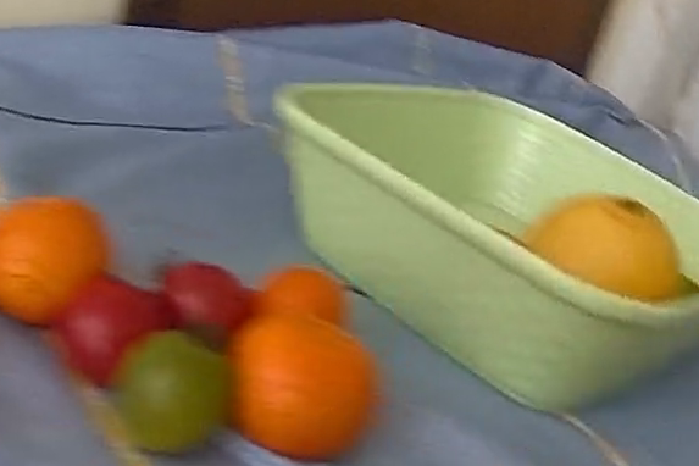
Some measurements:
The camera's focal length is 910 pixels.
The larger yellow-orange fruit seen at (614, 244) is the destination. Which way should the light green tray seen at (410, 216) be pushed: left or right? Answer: right
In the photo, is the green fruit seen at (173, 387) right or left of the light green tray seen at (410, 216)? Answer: left
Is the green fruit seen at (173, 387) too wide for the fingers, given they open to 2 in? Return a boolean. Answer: false
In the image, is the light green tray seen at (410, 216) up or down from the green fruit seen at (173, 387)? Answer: up
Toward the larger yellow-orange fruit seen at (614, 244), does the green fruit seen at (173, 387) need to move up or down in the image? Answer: up
